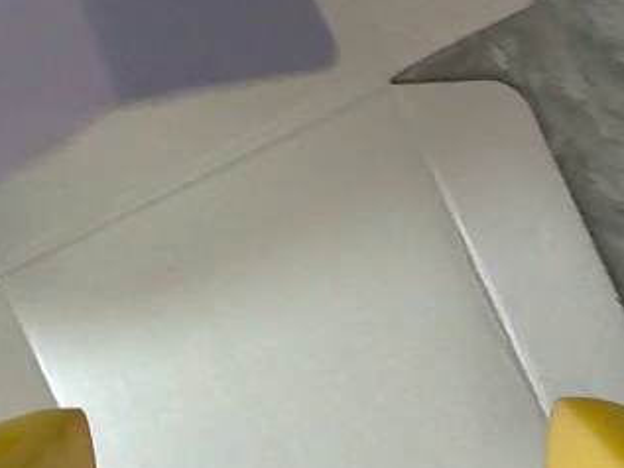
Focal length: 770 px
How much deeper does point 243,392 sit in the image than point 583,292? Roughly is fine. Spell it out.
Five centimetres
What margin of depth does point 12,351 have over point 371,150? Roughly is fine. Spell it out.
Eight centimetres
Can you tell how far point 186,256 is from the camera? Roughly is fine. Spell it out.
Twenty-nine centimetres
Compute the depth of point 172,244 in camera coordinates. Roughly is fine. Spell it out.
Twenty-nine centimetres
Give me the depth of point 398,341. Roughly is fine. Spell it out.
Twenty-six centimetres
